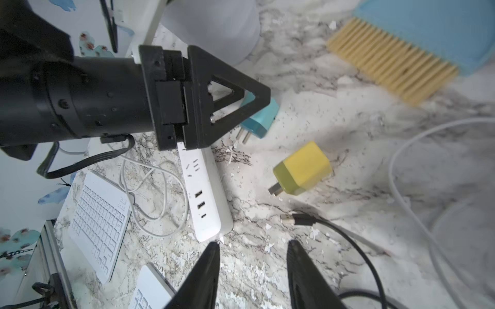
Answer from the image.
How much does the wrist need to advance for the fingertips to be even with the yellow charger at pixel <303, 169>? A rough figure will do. 6 centimetres.
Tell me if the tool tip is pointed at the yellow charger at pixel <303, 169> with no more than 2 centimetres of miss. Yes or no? No.
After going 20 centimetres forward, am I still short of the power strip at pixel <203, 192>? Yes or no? No.
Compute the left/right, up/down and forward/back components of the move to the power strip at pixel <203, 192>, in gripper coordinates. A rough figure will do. The gripper should go 6 centimetres to the left, 5 centimetres down and 11 centimetres forward.
